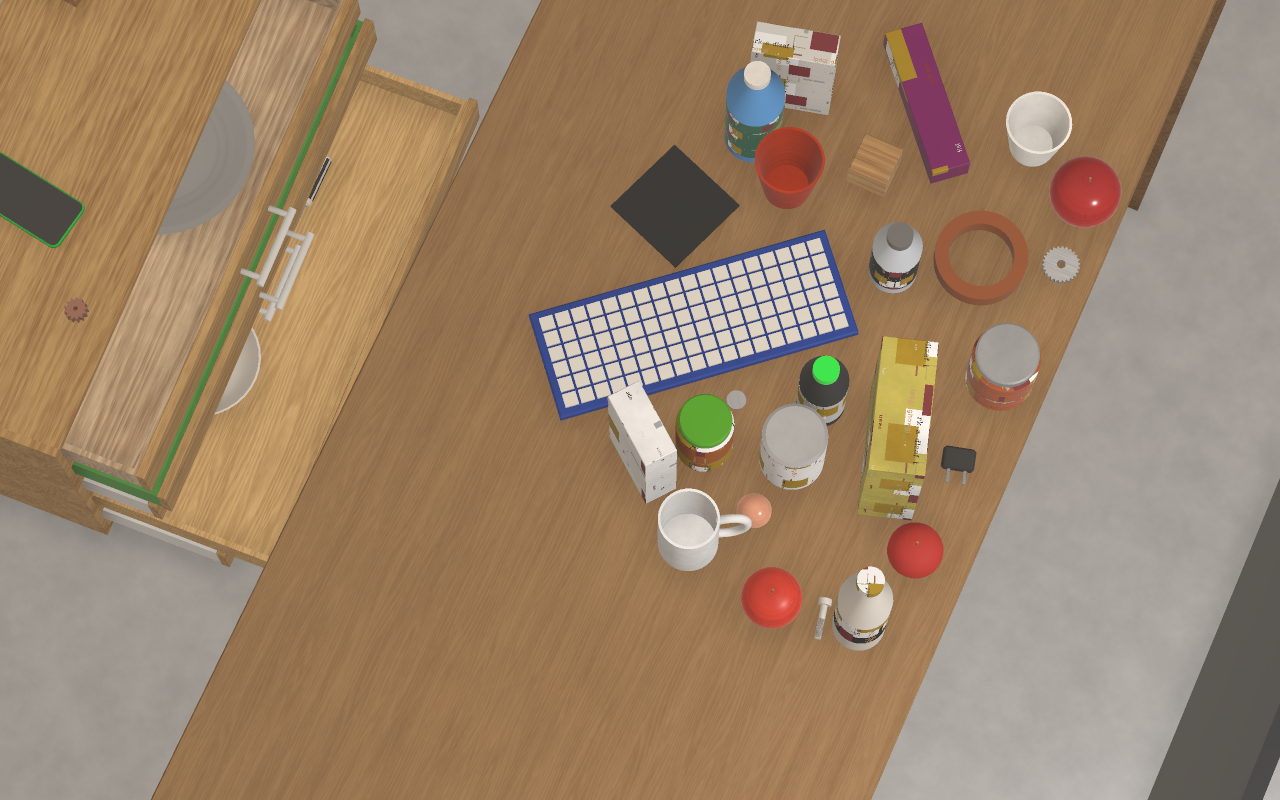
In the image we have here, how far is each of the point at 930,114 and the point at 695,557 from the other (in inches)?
23.71

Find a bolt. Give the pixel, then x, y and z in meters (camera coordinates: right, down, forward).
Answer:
[822, 615], at (0.205, 0.243, 3.880)

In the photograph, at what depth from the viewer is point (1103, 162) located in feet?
13.021

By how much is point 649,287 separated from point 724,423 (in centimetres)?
22.8

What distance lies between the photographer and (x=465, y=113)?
483.4 cm

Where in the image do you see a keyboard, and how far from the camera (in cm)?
[694, 323], 397.0 cm

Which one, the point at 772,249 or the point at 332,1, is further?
the point at 332,1

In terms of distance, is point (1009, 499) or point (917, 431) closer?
point (917, 431)

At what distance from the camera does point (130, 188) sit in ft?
14.841

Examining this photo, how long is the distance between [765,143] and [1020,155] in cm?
30.0

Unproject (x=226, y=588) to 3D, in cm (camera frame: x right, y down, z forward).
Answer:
(-57.9, 26.4, 482.6)

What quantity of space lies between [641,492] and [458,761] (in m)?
0.367

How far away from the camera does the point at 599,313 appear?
13.026 feet

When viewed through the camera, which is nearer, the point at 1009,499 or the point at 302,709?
the point at 302,709

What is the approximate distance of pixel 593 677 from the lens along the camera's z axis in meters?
3.874

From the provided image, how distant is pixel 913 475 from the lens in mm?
3725

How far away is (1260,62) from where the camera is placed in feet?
16.499

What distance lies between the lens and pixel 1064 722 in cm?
477.1

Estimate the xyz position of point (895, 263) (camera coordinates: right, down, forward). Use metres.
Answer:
(0.289, -0.154, 3.899)
